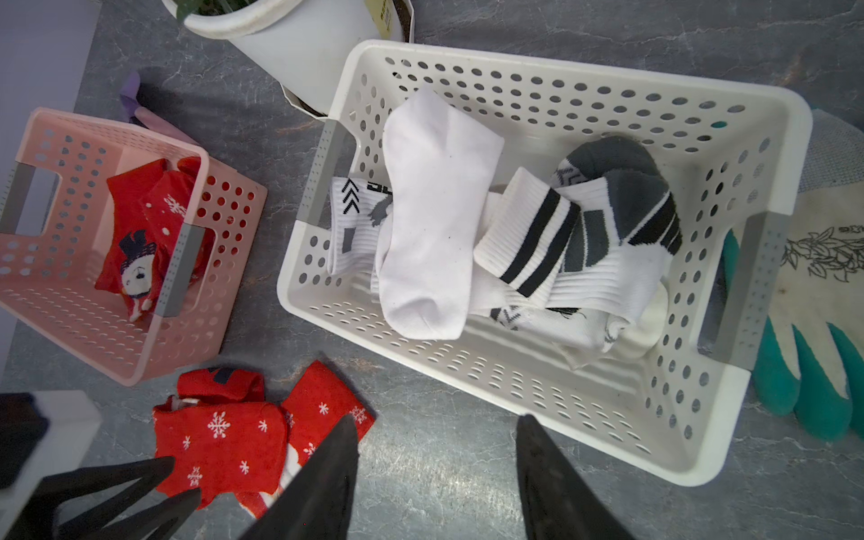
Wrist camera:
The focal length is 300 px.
1. offset fingertips→the plain white sock at (x=442, y=150), gripper frame, all three axes
In inches, please.
It's 0.2 inches right, 2.2 inches up and 6.9 inches forward.
2. find the forward offset of the white basket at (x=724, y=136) from the fingertips along the approach axis
In inches, please.
The white basket: 6.0 inches.
3. Tell me which way, left or right, the TCP should go for the white basket.
Looks like right.
